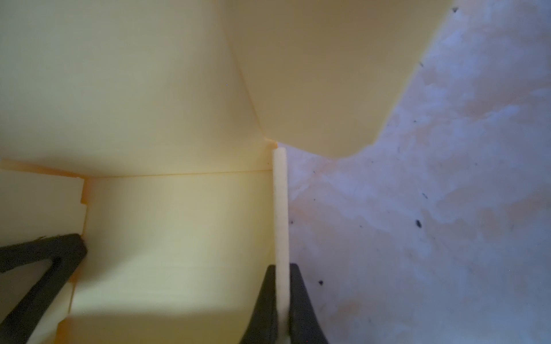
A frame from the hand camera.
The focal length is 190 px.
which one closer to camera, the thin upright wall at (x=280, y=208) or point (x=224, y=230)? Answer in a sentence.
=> Comparing how far the thin upright wall at (x=280, y=208) and point (x=224, y=230) are from the camera, the nearer is the thin upright wall at (x=280, y=208).
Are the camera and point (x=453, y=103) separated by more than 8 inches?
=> no
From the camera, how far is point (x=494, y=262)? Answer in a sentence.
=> Point (x=494, y=262) sits 3.6 inches from the camera.
